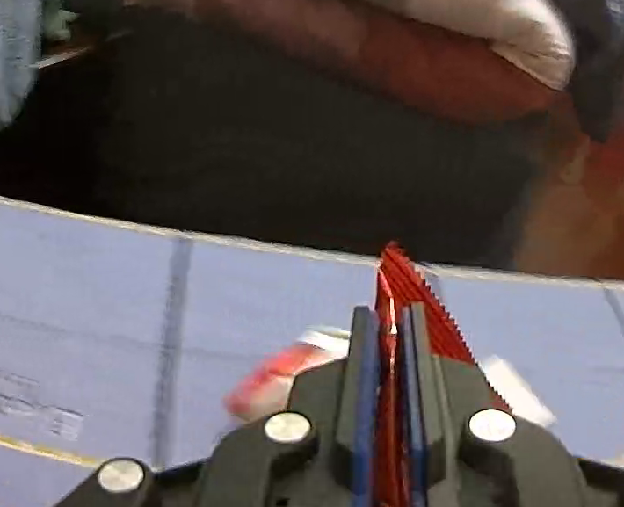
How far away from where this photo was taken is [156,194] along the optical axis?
723 mm

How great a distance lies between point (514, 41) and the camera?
446 mm

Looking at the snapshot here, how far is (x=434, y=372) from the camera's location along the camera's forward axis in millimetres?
95

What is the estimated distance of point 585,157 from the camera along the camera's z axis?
1.816 metres

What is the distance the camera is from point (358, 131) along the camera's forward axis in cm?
56.5

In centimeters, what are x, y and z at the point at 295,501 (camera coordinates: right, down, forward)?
(-0.3, 3.6, 7.2)

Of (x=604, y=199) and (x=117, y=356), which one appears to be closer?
(x=117, y=356)

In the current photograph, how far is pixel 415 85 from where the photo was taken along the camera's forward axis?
50.9cm

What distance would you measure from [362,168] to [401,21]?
163mm

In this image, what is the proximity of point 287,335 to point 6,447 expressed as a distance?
16.5 cm

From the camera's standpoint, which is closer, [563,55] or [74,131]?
[563,55]

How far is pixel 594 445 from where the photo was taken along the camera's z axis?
281 millimetres

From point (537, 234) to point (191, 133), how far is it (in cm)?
105.3

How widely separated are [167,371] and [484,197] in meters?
0.402

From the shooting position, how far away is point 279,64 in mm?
567

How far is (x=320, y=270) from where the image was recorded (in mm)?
343

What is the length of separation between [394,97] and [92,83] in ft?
1.385

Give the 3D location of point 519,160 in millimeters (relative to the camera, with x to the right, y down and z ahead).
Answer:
(216, -95, 529)

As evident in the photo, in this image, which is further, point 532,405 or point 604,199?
point 604,199

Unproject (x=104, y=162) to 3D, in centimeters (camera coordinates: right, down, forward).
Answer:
(-31.1, -12.4, 75.2)

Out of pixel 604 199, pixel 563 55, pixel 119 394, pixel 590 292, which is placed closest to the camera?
pixel 119 394

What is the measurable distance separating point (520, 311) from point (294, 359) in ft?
0.605

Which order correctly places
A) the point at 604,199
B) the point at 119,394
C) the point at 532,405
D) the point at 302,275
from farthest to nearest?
the point at 604,199, the point at 302,275, the point at 532,405, the point at 119,394
